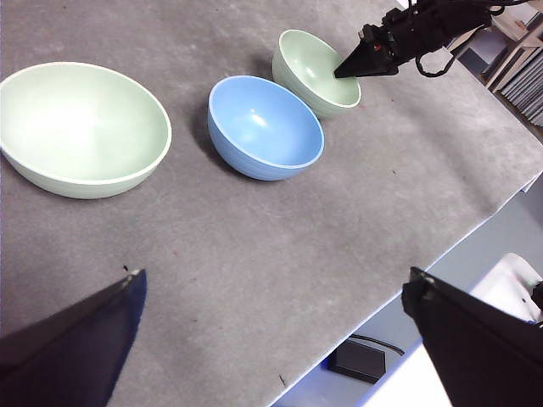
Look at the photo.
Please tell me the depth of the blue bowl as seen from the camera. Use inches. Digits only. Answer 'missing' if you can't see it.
19.0
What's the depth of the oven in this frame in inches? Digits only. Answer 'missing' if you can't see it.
missing
